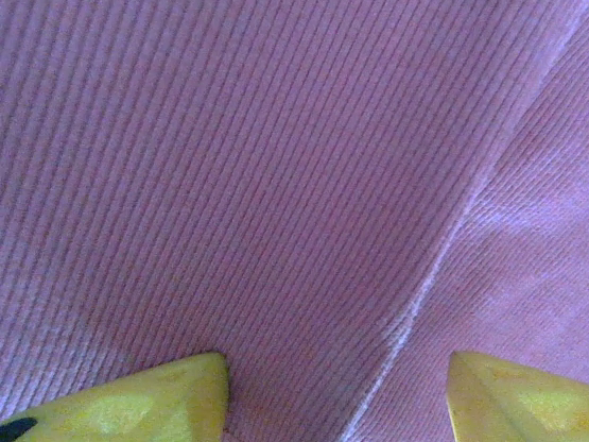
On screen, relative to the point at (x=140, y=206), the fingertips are lower.
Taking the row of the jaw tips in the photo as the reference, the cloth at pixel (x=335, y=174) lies above it.
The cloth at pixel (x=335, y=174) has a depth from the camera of 3.1 inches.
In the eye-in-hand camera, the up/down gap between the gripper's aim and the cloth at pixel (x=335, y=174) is 1.8 inches up.
